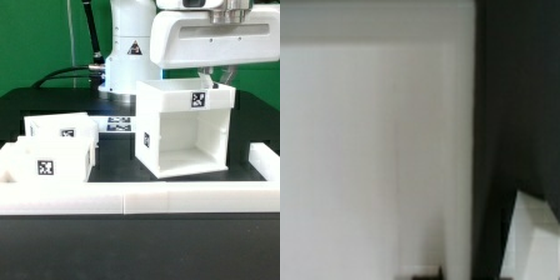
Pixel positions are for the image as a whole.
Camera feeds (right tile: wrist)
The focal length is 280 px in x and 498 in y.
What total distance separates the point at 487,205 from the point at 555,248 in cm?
4.4

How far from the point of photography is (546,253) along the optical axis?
0.527ft

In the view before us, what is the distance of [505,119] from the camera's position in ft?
0.58

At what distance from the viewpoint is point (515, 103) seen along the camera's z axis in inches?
6.95

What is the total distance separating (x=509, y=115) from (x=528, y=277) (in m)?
0.06

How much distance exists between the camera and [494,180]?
0.606ft

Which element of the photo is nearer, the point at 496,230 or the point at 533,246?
the point at 533,246

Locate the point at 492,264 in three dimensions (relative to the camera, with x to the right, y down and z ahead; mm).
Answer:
(51, 49, 195)

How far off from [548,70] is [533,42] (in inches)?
0.55

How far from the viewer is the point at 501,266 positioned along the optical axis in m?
0.20

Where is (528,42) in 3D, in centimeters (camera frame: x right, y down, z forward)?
(6.6, -3.3, 17.0)

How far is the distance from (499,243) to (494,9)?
0.09 meters

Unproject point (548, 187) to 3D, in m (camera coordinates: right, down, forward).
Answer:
(0.085, 0.018, 0.185)

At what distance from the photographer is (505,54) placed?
0.563ft

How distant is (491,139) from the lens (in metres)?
0.18

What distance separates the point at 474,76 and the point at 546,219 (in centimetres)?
6.5

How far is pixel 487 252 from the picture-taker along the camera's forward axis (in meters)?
0.19

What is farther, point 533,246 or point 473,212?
point 473,212

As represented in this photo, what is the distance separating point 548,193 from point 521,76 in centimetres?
4.9

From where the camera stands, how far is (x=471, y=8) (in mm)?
166
